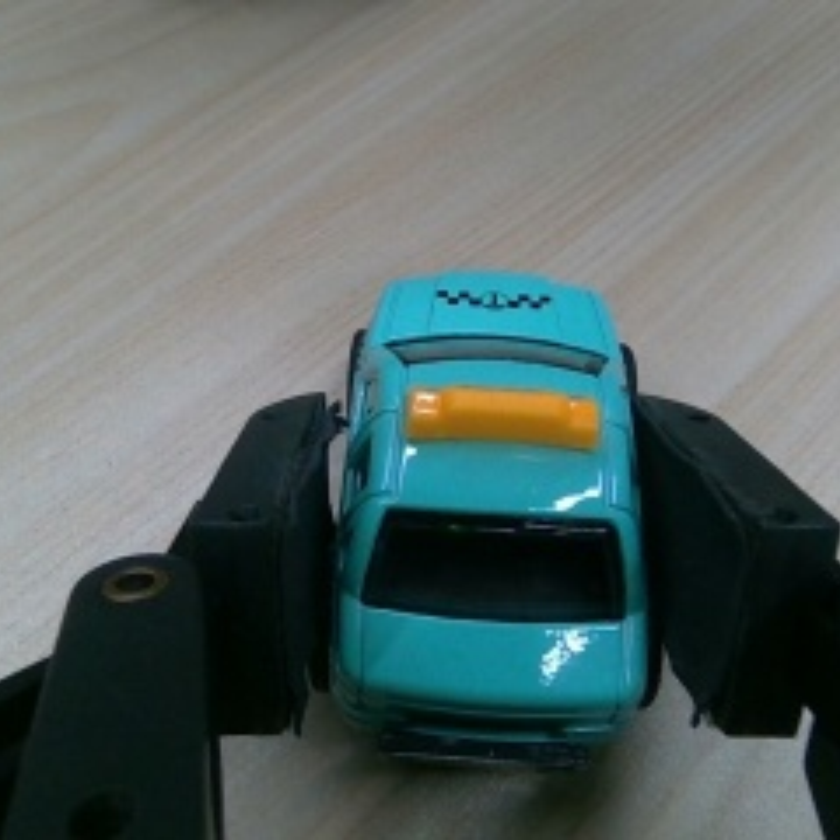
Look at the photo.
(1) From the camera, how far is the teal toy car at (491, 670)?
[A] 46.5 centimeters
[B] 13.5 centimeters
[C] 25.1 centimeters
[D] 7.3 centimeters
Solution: D
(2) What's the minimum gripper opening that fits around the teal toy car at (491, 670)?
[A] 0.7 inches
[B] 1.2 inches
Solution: B
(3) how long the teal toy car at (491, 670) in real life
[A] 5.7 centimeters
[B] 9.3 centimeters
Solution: A
